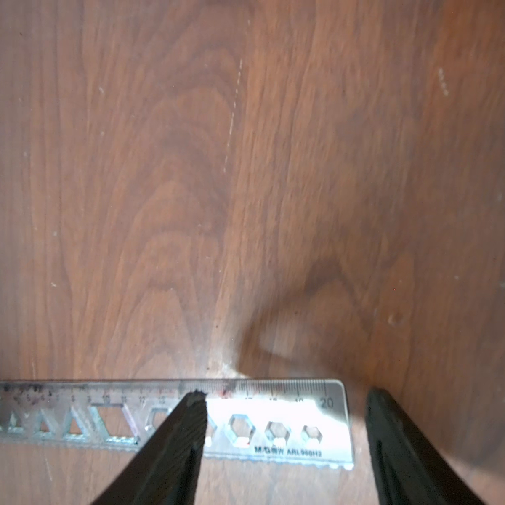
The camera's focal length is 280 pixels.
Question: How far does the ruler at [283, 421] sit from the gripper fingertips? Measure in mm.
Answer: Approx. 14 mm

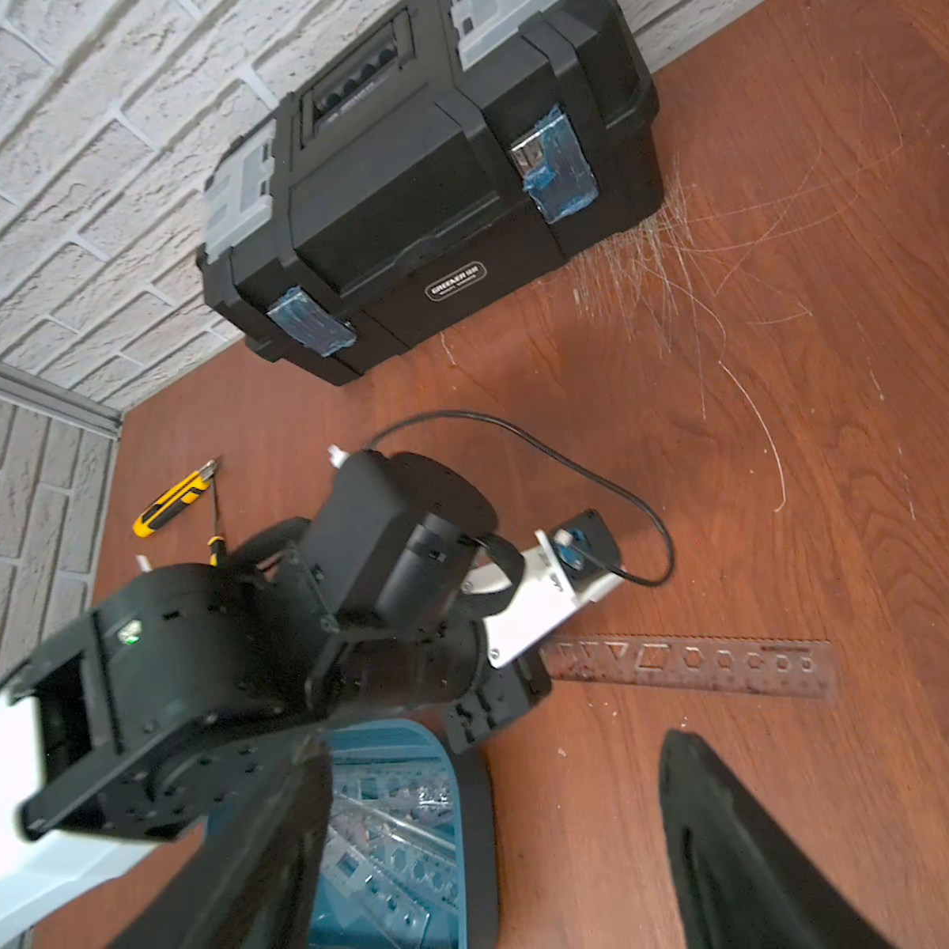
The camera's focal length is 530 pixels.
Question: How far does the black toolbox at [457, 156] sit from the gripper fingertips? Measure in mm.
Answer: Approx. 391 mm

